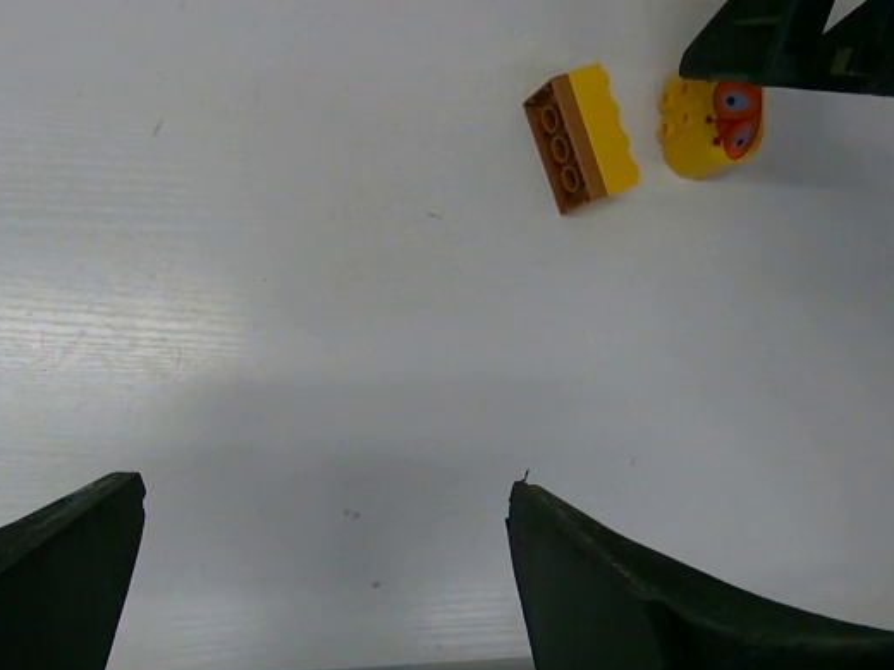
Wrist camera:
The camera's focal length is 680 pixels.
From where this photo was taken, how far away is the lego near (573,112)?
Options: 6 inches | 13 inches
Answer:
13 inches
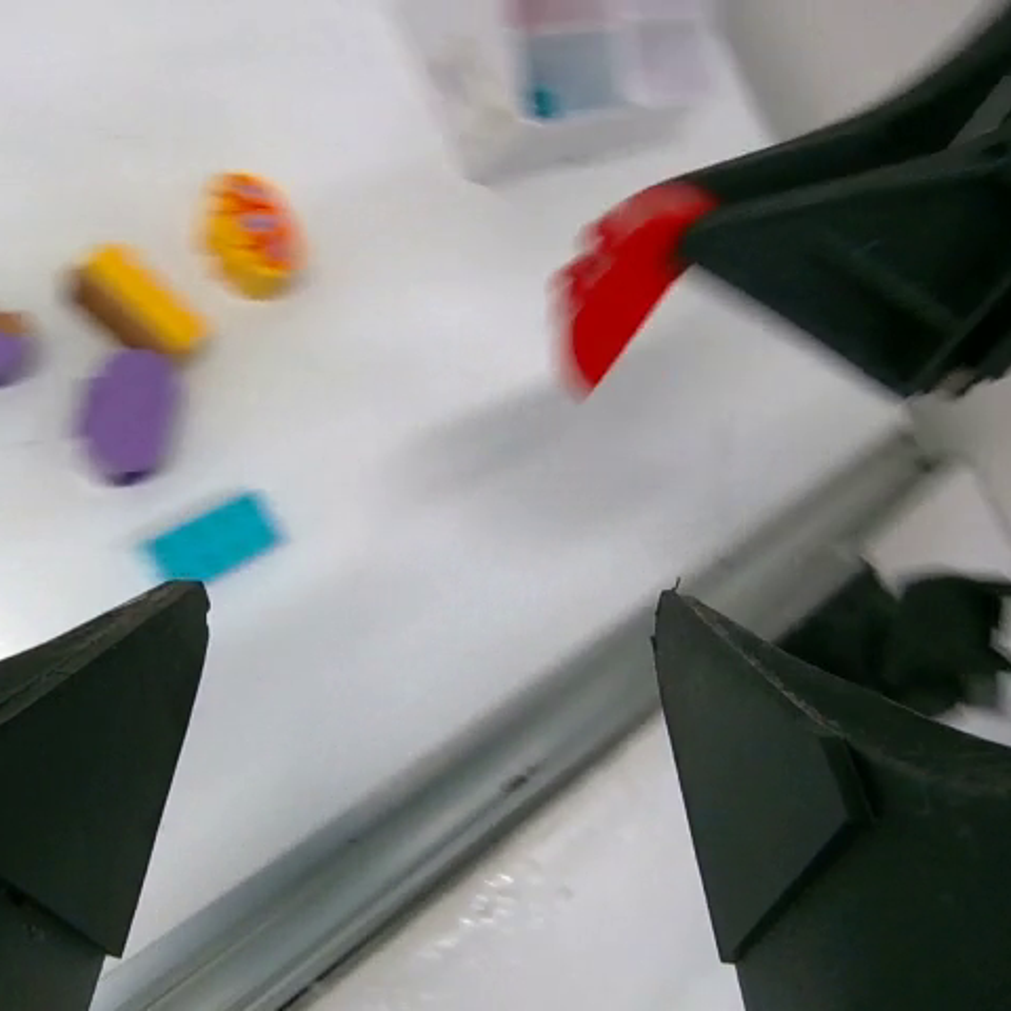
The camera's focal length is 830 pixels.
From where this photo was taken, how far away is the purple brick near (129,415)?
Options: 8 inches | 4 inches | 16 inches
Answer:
16 inches
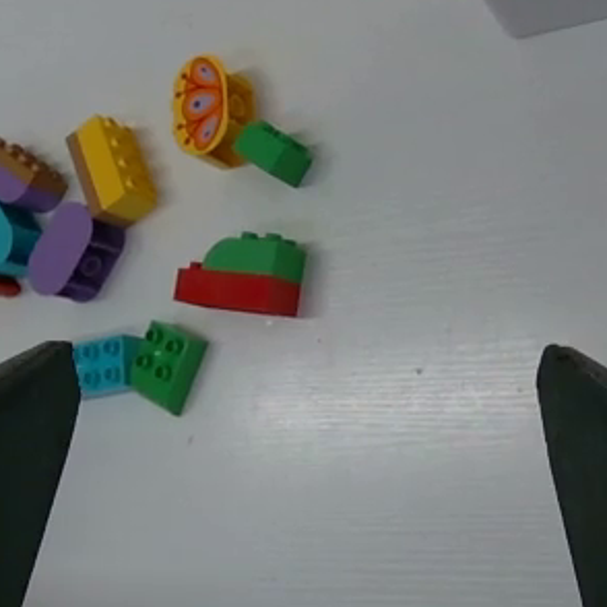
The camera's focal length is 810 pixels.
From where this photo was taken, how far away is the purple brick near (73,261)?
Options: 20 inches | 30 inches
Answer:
20 inches
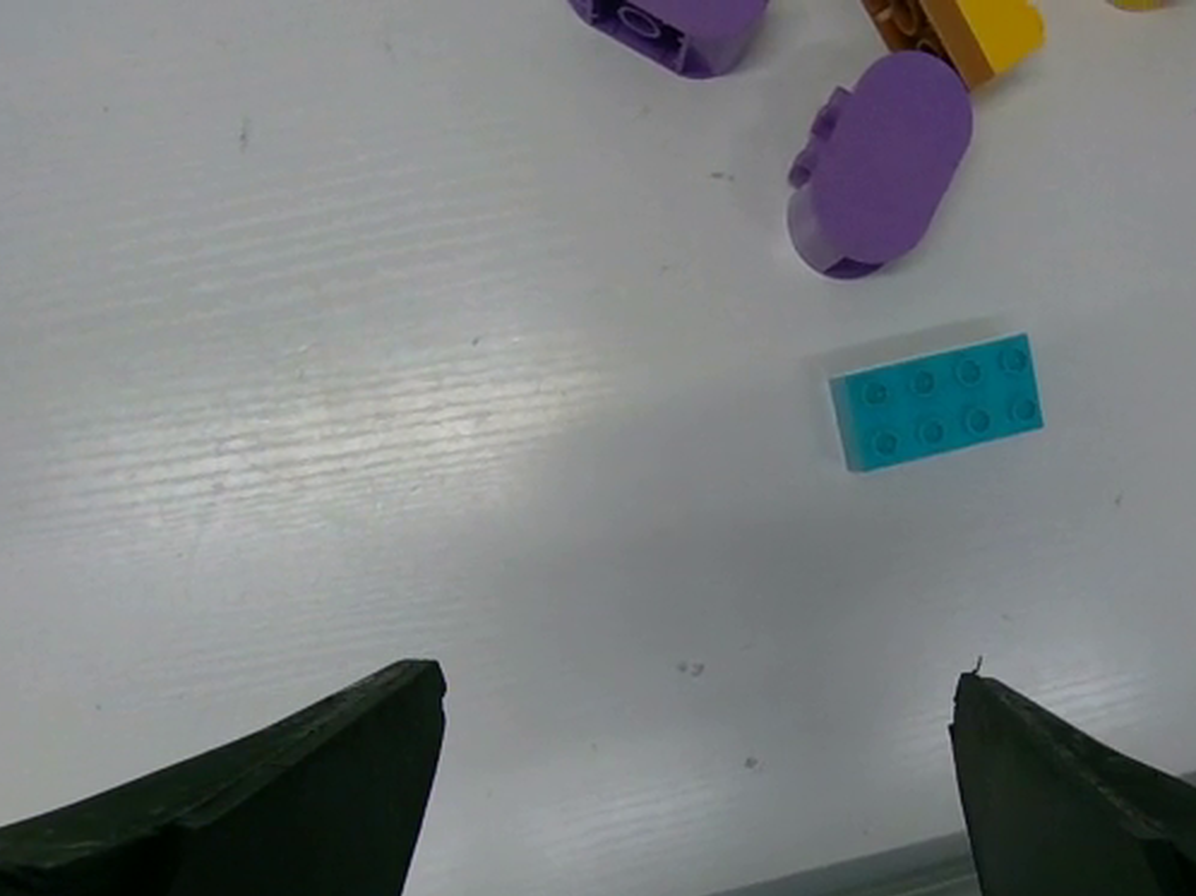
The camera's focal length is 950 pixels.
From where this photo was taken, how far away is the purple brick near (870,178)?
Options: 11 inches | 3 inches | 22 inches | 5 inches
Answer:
11 inches
